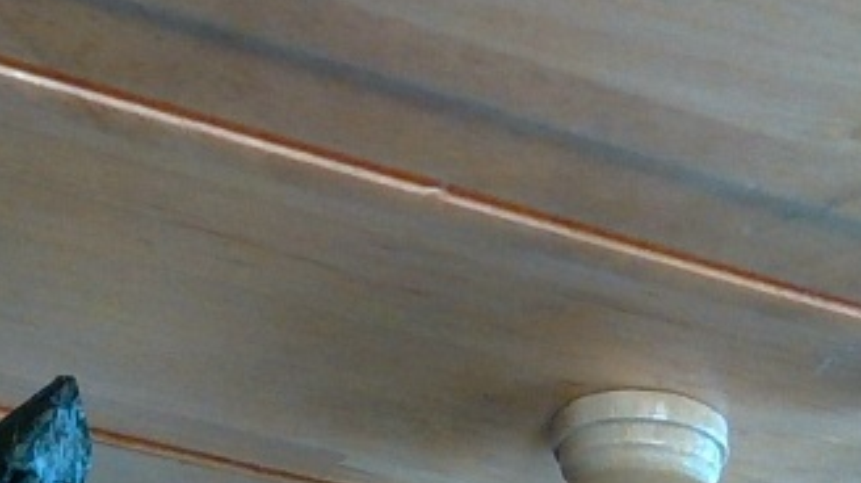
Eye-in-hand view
What's the offset between my fingertips and the drawer at x=232, y=316, per axis of my own frame? In centimeters, please. left by 2.5 centimetres, up by 0.6 centimetres, forward by 0.5 centimetres
